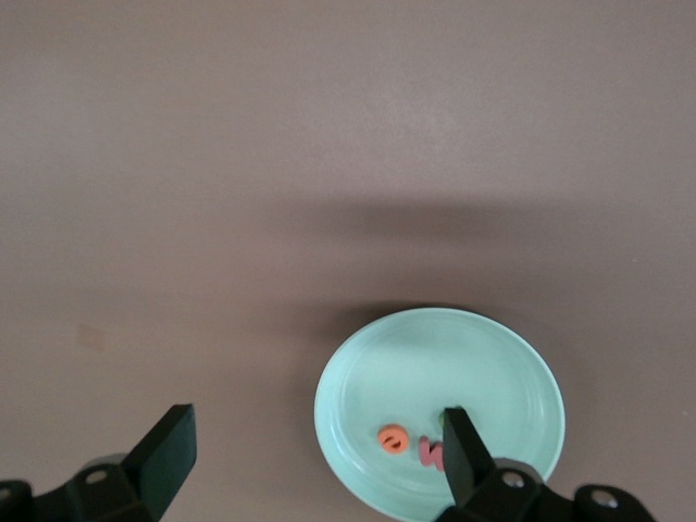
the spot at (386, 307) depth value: 349mm
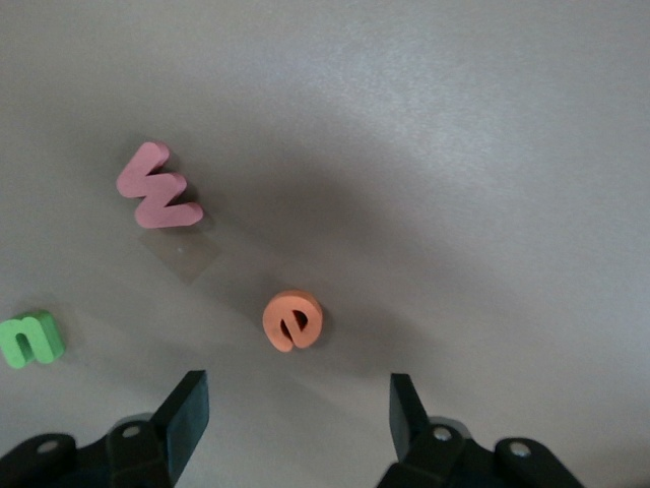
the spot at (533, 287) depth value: 169mm
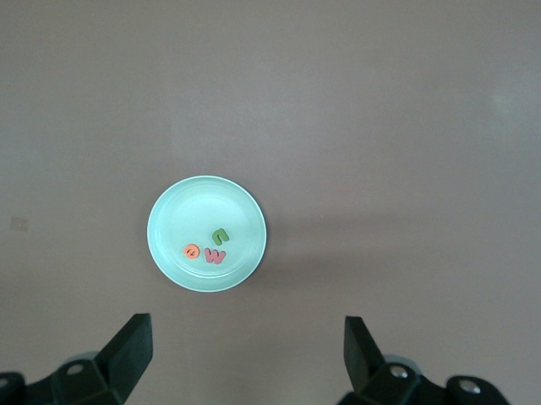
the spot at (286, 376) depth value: 596mm
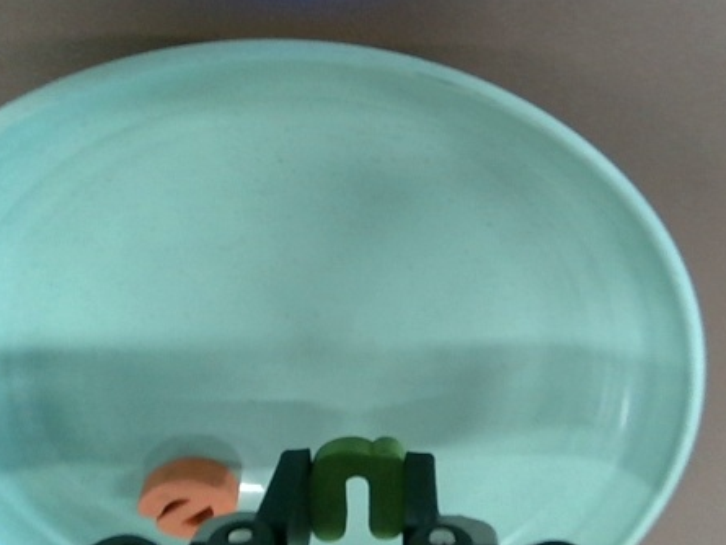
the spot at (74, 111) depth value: 119mm
